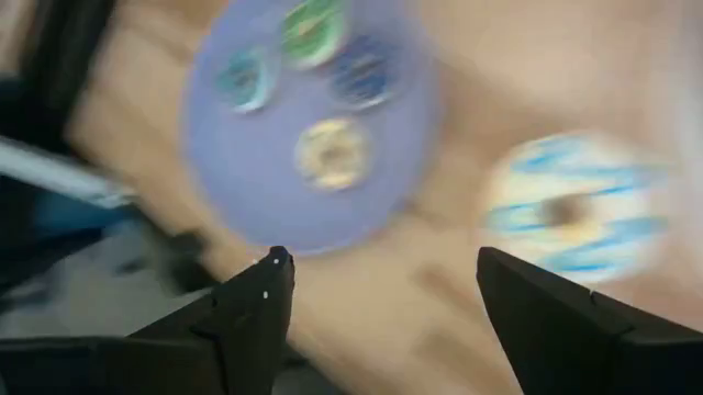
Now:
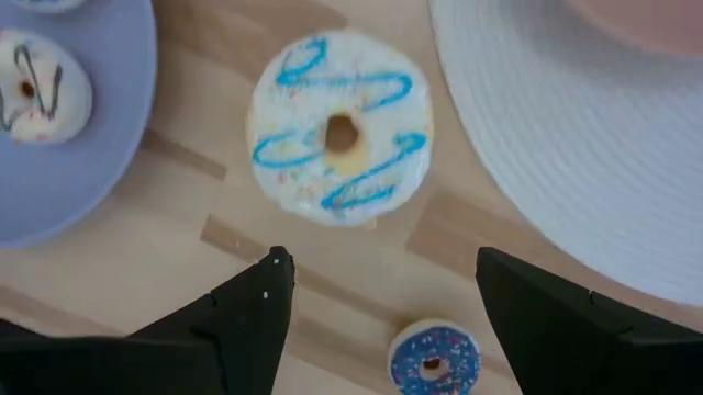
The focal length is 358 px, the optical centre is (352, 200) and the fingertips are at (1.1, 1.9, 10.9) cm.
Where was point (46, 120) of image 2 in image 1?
[338, 177]
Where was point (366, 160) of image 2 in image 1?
[588, 236]
